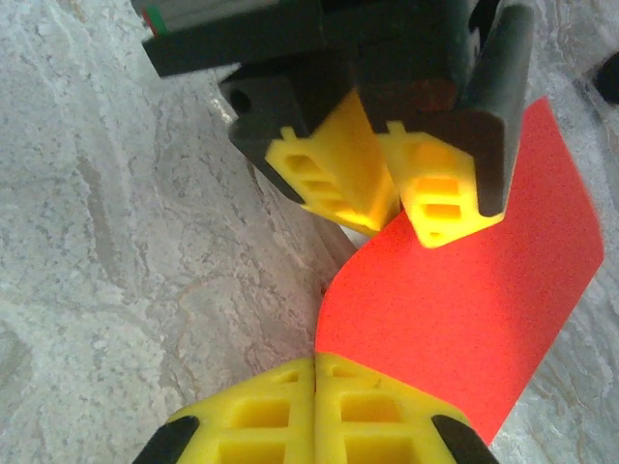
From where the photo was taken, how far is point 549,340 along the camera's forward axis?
0.17 metres

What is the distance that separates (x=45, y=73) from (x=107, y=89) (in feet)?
0.07

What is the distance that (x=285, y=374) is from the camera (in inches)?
3.19

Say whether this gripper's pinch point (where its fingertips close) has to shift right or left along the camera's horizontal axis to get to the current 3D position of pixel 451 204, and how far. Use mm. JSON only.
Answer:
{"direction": "right", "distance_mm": 35}

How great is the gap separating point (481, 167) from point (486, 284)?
83 millimetres

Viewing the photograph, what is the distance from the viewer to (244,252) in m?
0.14

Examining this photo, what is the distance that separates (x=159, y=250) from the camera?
5.01 inches

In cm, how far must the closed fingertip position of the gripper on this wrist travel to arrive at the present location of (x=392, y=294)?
4.3

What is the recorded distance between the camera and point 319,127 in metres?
0.09

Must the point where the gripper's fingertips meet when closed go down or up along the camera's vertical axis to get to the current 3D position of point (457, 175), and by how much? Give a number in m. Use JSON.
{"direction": "up", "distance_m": 0.048}

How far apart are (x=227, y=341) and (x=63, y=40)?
12.6cm

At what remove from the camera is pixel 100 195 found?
0.413ft

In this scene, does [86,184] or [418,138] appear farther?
[86,184]

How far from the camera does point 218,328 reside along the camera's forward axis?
0.13 metres

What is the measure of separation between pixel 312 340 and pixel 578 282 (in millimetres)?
141

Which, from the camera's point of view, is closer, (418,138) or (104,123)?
(418,138)

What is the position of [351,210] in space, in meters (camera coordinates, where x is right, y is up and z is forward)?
(0.013, 0.007, 0.122)

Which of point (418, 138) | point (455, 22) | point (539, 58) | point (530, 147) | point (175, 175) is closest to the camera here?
point (455, 22)

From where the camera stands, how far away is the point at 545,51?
261 mm

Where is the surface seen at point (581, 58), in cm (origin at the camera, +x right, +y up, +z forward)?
(20.0, 12.9, 27.6)

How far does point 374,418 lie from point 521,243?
12.2 centimetres

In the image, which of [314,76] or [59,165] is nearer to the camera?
[314,76]

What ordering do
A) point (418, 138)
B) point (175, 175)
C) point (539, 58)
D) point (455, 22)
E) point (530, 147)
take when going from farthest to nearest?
1. point (539, 58)
2. point (530, 147)
3. point (175, 175)
4. point (418, 138)
5. point (455, 22)

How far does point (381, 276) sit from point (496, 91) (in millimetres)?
69

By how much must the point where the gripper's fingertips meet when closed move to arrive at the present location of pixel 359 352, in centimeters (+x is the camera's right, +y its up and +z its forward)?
(1.4, -0.1, 2.2)

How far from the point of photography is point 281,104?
0.284 feet

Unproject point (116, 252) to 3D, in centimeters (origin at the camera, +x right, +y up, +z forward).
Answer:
(-6.3, -0.7, 12.2)
